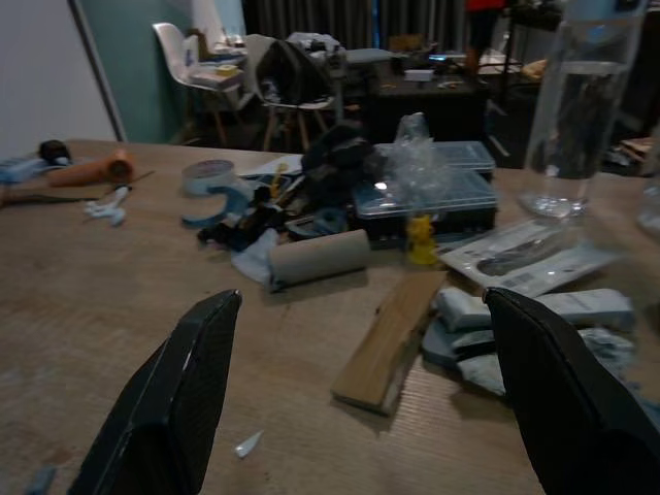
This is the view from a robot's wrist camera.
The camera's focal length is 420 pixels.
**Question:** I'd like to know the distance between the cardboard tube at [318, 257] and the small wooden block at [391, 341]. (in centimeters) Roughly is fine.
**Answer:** Close to 12 cm.

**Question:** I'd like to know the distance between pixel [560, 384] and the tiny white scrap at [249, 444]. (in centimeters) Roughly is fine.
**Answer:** Close to 25 cm.

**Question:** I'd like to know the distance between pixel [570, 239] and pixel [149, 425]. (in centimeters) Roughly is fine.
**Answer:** Close to 47 cm.

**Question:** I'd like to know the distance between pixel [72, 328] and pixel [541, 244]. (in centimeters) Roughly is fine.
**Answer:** Close to 47 cm.

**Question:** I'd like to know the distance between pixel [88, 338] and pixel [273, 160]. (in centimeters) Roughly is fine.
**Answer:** Close to 41 cm.

